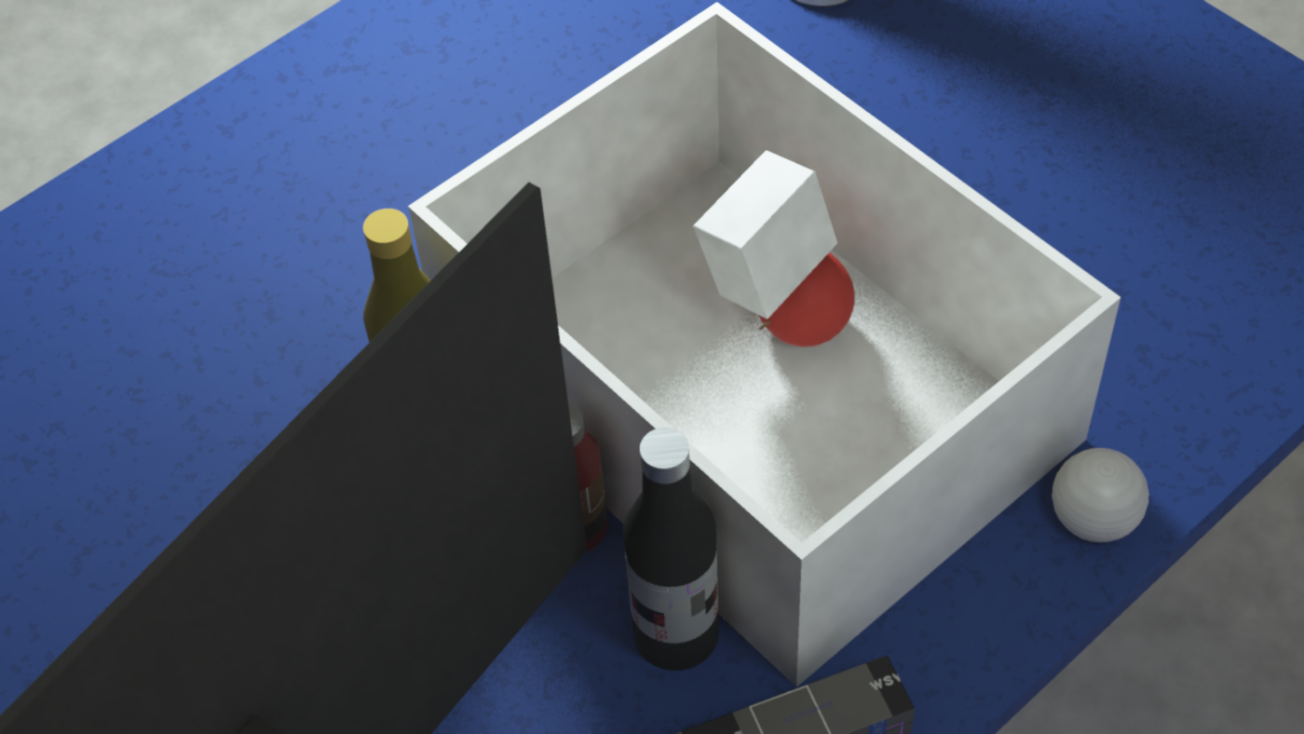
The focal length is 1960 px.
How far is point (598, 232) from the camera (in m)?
1.57
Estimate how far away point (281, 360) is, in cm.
153.5
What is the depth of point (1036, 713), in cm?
201.1
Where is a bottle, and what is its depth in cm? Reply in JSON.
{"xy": [671, 559], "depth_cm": 124.5}
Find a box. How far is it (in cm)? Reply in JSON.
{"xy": [766, 234], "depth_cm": 139.7}
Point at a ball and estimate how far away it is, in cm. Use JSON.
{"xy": [1100, 495], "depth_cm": 135.9}
